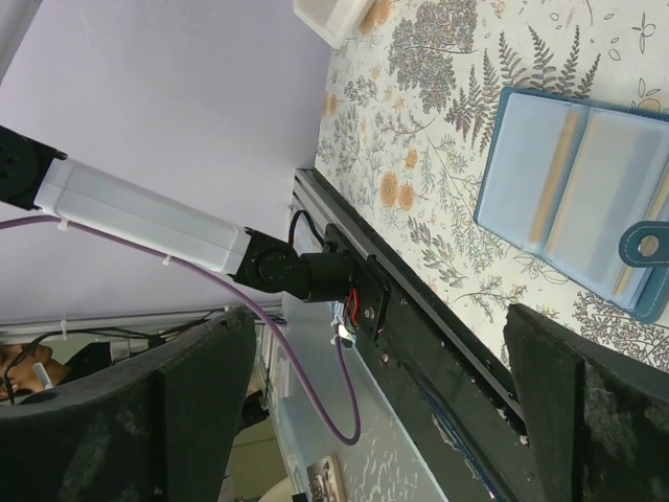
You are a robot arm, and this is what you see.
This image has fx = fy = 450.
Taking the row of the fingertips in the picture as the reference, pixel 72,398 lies below it.
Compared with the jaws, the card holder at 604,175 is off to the right.
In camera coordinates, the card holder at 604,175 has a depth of 10 in.
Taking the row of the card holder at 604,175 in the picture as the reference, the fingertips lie below it.
